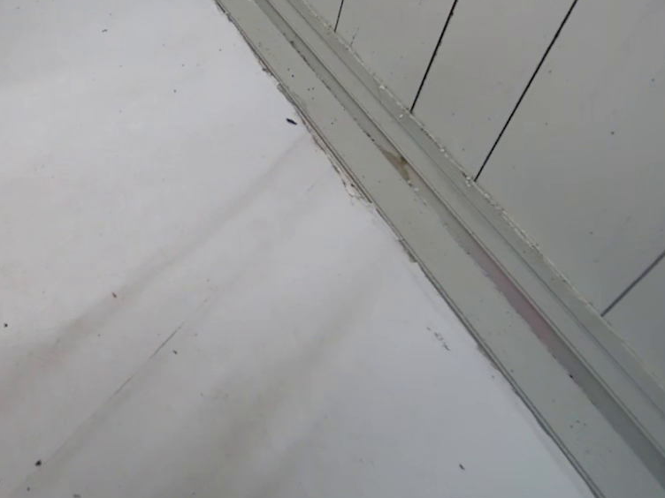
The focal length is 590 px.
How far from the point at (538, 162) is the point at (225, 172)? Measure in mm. Roughly 149mm.
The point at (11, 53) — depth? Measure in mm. Looks like 270mm.
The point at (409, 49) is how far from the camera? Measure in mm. It's about 351mm away.
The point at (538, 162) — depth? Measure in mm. The camera is 315mm from the point at (538, 162).
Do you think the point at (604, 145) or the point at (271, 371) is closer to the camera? Going with the point at (271, 371).
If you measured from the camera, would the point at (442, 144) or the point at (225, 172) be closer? The nearer one is the point at (225, 172).
